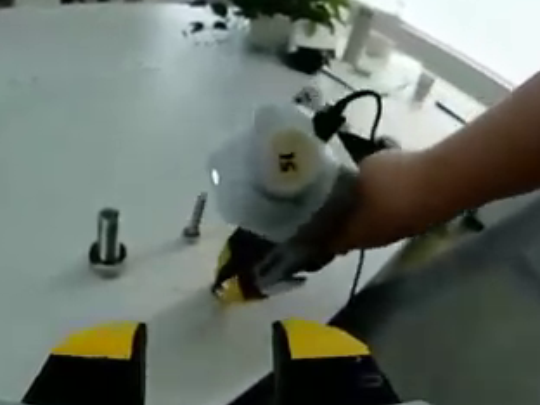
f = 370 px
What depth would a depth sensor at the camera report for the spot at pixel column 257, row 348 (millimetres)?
approximately 311 mm
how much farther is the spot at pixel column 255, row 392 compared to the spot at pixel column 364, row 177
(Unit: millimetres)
approximately 54 mm
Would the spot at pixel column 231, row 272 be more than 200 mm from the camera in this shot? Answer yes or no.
yes
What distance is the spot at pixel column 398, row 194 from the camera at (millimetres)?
approximately 225 mm
